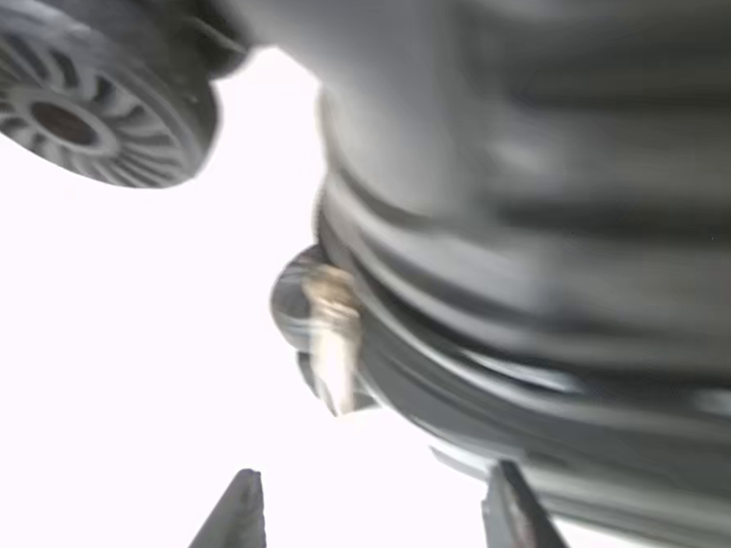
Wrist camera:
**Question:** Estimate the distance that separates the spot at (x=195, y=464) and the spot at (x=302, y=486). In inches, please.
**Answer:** 2.0

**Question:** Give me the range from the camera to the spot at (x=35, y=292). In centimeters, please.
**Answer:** 33.8

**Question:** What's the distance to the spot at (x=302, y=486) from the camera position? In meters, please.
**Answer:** 0.226

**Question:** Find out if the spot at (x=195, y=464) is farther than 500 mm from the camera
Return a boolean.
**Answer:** false

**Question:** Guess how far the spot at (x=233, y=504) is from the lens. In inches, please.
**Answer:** 3.6

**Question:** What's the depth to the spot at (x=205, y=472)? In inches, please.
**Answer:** 9.5

